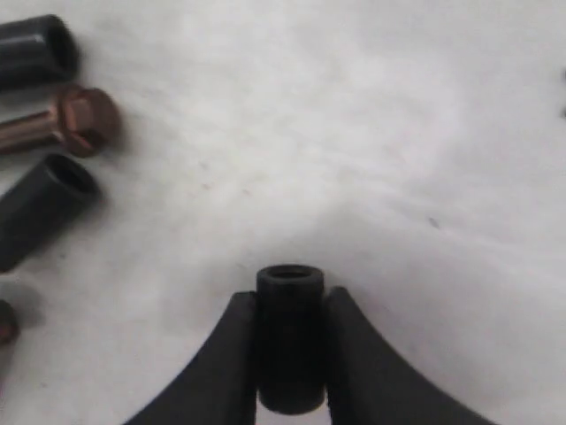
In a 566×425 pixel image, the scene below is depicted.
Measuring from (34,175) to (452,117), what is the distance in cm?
11.3

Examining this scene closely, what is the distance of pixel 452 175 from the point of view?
0.402 feet

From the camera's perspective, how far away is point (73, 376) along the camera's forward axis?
0.137 m

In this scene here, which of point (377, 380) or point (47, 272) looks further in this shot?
point (47, 272)

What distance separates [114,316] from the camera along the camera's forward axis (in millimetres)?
133

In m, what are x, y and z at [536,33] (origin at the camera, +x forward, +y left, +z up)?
(0.116, -0.066, 0.042)

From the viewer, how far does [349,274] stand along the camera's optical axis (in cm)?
12.8

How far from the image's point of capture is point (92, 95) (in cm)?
11.5

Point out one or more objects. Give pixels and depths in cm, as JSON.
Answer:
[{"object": "sleeve", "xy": [290, 345], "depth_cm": 10.3}]

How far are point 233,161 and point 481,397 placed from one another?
0.333 feet

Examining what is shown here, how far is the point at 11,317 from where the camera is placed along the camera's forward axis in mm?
131

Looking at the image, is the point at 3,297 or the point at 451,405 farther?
the point at 3,297

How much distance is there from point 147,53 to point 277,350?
0.086 metres

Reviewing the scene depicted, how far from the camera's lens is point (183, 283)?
0.131m

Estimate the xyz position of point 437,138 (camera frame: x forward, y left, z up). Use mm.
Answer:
(121, -42, 15)

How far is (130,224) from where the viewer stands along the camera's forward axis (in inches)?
5.07

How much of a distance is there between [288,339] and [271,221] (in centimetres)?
3.6
